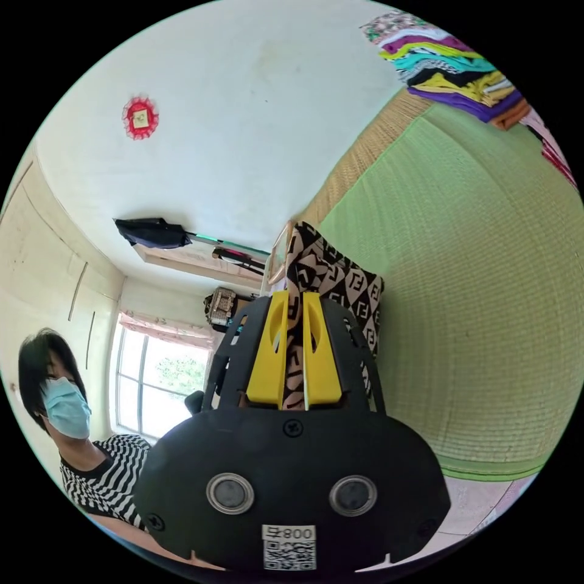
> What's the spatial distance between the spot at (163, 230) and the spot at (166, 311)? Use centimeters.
About 245.1cm
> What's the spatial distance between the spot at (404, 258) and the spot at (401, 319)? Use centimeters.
About 14.9cm
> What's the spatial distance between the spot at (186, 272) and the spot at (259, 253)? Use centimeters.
About 153.1cm
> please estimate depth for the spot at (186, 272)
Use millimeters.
About 2422mm
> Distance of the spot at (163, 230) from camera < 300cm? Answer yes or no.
Yes
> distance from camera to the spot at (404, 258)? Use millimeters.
About 361mm
